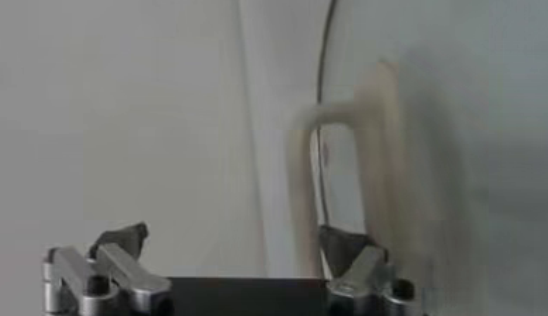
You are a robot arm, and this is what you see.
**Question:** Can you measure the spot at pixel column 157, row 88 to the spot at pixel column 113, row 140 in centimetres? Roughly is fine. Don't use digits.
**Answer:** eight centimetres

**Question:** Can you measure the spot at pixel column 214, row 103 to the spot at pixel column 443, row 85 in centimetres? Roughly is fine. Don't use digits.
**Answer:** thirty-nine centimetres

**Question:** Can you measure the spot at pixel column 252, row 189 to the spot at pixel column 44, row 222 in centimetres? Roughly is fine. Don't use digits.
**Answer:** twenty-five centimetres

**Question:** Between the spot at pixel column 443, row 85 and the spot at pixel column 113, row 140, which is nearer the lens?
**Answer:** the spot at pixel column 443, row 85

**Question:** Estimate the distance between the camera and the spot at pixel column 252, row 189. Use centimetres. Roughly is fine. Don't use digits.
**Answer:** fifty-eight centimetres

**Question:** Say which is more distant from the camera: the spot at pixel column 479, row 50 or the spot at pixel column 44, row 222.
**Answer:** the spot at pixel column 44, row 222

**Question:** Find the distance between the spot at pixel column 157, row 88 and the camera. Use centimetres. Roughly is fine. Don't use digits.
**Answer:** fifty-five centimetres

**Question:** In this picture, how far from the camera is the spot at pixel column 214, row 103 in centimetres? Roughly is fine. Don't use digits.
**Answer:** fifty-seven centimetres

